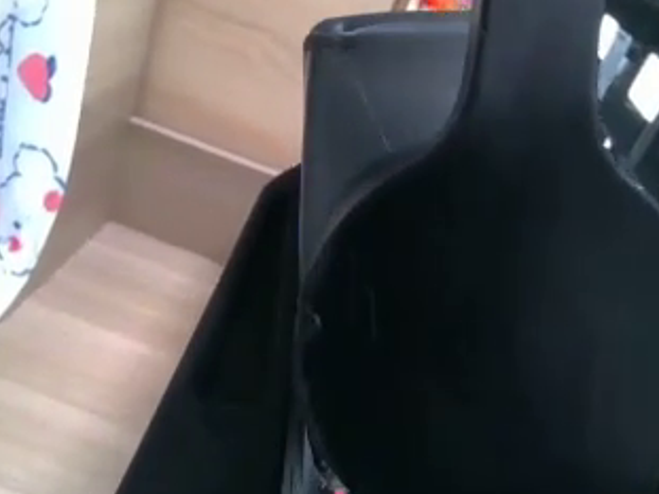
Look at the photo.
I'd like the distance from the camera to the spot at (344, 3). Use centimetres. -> 74.8 cm
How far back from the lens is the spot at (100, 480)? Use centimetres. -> 58.5 cm
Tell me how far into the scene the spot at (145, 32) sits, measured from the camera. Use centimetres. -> 77.2 cm
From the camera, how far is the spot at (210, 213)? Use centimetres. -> 83.9 cm
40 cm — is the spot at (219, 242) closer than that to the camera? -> No
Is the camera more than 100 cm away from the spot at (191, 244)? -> No
